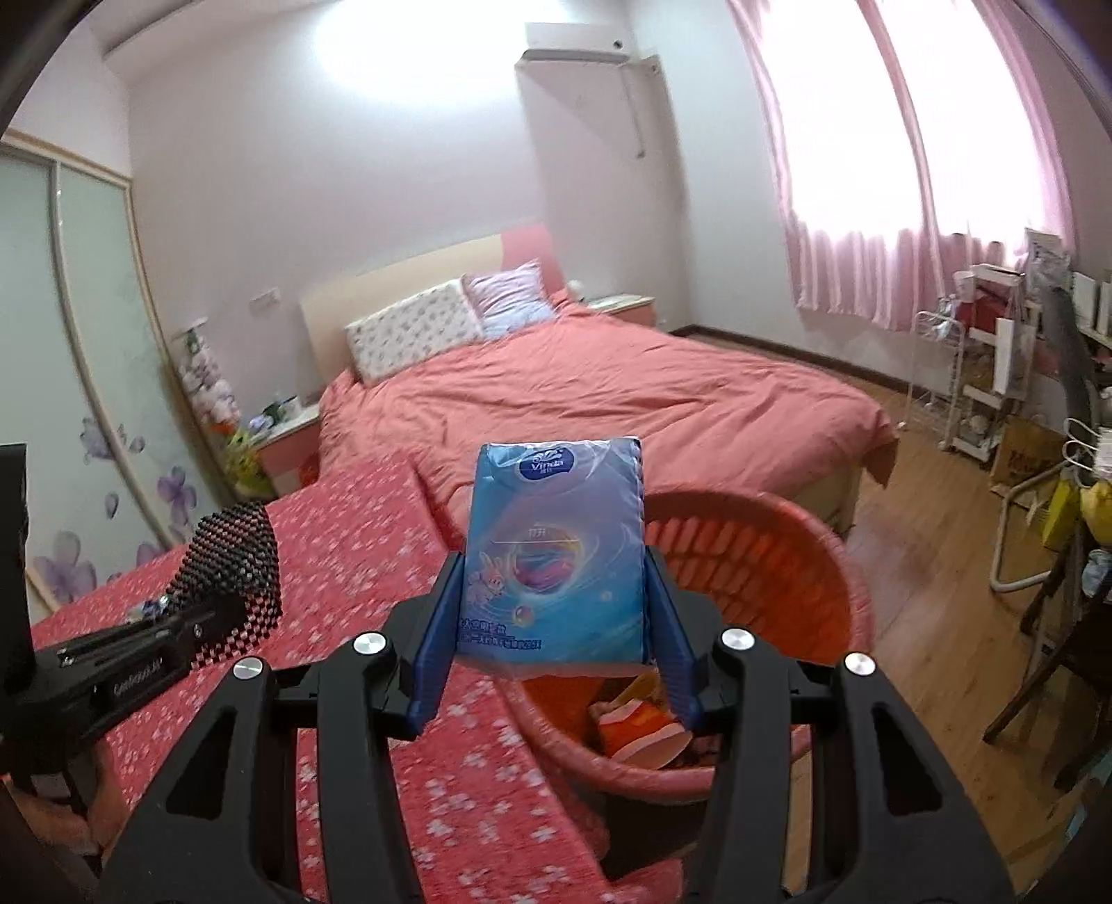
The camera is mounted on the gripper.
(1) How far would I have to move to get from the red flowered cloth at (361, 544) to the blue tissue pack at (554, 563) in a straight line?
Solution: 34.8 centimetres
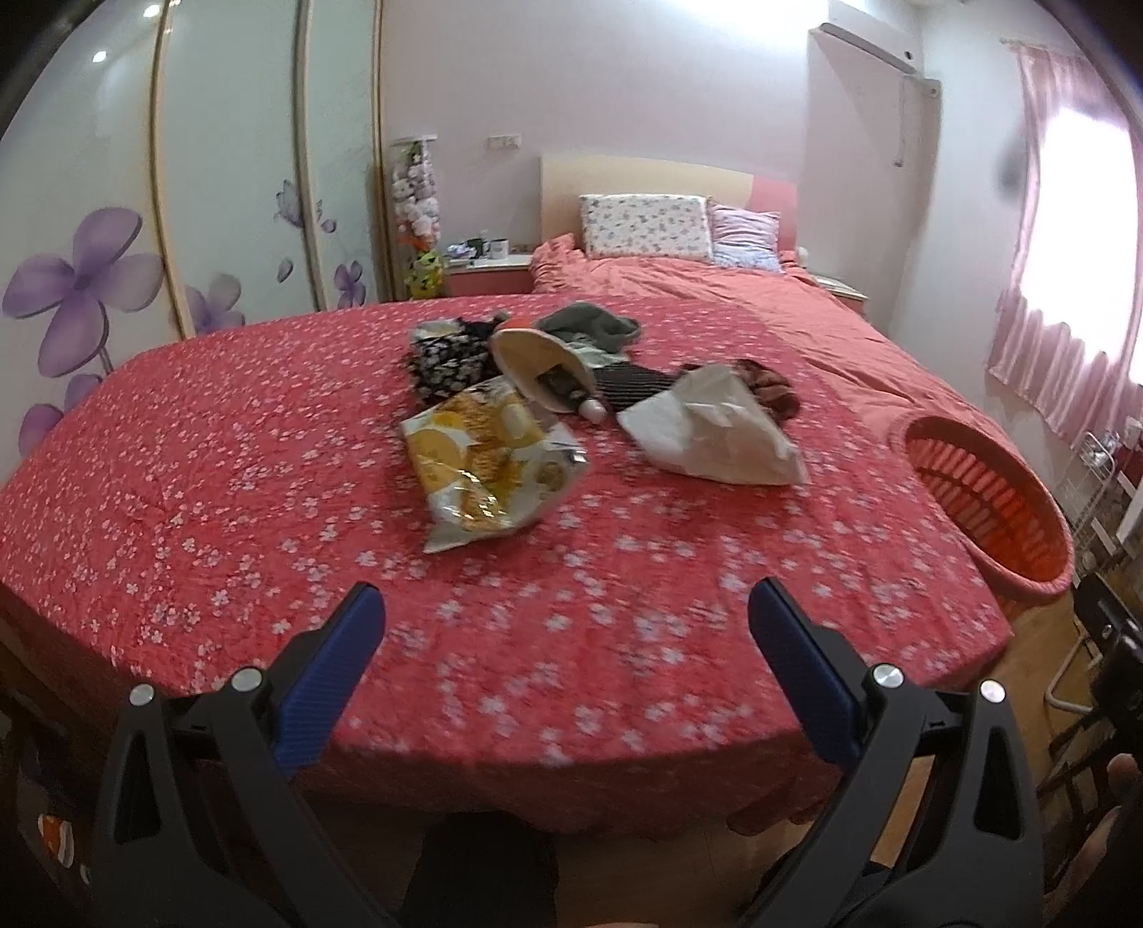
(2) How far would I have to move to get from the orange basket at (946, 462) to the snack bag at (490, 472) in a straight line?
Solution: 53.2 centimetres
